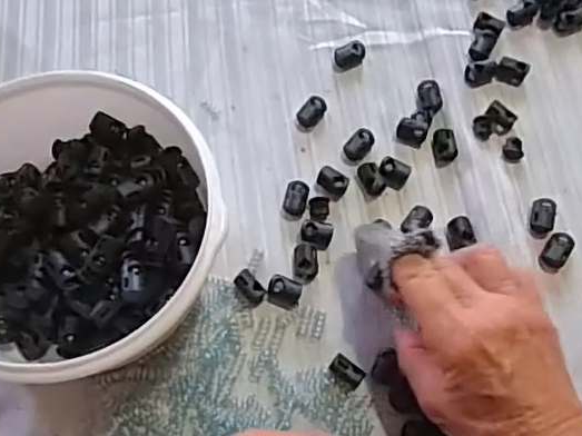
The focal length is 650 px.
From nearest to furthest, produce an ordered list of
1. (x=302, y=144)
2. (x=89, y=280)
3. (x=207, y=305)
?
(x=89, y=280) < (x=207, y=305) < (x=302, y=144)

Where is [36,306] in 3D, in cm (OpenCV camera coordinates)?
(-13.7, 4.8, 34.9)

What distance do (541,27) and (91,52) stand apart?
0.312 metres

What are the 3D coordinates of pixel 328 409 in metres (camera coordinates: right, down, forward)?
(0.021, 0.107, 0.366)

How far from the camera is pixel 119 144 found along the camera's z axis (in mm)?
383

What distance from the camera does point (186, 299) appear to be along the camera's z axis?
31.6 centimetres

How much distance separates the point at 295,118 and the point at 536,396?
22.4cm

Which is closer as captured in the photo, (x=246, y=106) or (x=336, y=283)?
(x=336, y=283)

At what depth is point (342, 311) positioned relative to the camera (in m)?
0.387

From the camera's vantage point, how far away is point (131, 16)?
1.508 ft

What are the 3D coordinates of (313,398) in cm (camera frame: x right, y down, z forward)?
(1.2, 10.2, 36.9)

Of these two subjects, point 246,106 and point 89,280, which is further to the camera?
point 246,106

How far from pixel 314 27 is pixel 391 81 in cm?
6.7

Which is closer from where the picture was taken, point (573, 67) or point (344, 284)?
point (344, 284)

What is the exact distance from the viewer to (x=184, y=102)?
1.419ft

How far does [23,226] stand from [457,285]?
0.238m

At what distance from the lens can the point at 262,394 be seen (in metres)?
0.369

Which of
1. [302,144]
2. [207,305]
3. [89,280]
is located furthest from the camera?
[302,144]

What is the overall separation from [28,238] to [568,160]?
335 mm

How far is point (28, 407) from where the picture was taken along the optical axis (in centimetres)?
36.2

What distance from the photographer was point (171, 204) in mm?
358

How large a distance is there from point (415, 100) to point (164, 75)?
170mm

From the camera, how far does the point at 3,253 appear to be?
36.5cm
